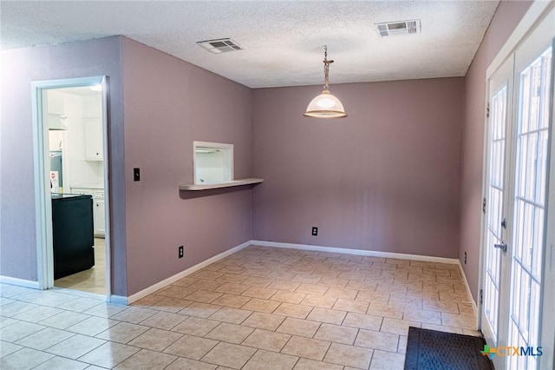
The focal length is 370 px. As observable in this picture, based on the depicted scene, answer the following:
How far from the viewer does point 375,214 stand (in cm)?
530

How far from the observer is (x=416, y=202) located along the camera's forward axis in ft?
16.7

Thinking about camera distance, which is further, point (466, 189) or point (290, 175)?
point (290, 175)

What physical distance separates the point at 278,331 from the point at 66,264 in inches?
112

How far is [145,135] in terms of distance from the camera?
365 cm

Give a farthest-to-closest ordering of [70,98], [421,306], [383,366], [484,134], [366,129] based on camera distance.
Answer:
[70,98]
[366,129]
[421,306]
[484,134]
[383,366]

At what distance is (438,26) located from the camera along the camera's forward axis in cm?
308

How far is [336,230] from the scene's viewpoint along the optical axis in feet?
18.1

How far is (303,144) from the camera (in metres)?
5.64

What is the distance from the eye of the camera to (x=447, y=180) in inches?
194

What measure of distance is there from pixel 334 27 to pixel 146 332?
9.49 feet

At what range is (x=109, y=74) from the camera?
11.2ft

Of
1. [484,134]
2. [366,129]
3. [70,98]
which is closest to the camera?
[484,134]

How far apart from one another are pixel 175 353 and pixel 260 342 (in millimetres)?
612

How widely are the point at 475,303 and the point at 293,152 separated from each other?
10.6ft

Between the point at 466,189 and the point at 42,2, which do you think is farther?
the point at 466,189

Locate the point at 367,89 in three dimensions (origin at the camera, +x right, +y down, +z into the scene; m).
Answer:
(1.25, -1.33, 5.23)

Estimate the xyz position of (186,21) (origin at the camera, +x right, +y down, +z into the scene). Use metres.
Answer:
(-0.73, -1.31, 2.99)

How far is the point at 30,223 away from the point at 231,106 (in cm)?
280

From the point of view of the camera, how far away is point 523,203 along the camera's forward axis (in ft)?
6.13

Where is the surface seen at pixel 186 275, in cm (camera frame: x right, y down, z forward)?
(-106, 105, 434)

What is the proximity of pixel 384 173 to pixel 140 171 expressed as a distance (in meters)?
3.25
